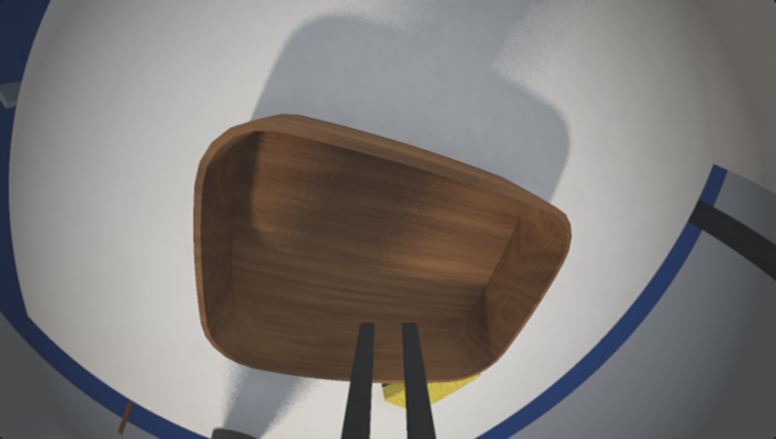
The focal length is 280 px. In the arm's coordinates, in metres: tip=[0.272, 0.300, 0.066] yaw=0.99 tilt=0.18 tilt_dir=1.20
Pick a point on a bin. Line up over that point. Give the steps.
Bin: pixel (363, 251)
Going straight down, the gripper lands at: (367, 241)
Error right in the picture ≈ -0.003 m
Error up in the picture ≈ -0.008 m
Picture right, in the arm's axes = (cos(yaw), sin(yaw)) = (cos(0.99), sin(0.99)) = (0.549, 0.836)
Picture up, in the arm's axes = (-sin(yaw), cos(yaw)) = (-0.836, 0.549)
Move = error right · picture right + error up · picture up = -0.003 · (0.549, 0.836) + (-0.008) · (-0.836, 0.549) = (0.005, -0.007) m
New position = tip + move = (0.272, 0.300) + (0.005, -0.007) = (0.277, 0.293) m
Length of the move = √(0.005² + (-0.007)²) = 0.009 m
Lined up already (within 0.02 m)? 0.009 < 0.02, so yes
